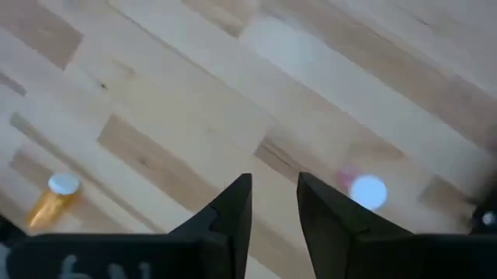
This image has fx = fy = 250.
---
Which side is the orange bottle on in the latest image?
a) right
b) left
b)
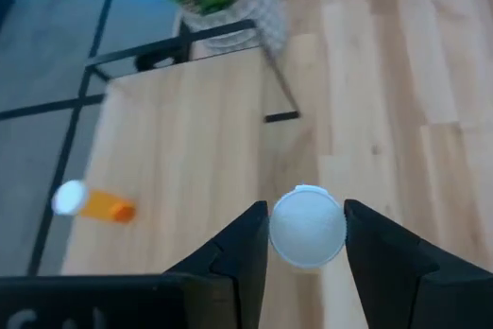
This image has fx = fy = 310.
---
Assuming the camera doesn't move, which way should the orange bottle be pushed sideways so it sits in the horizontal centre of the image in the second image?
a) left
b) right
b)
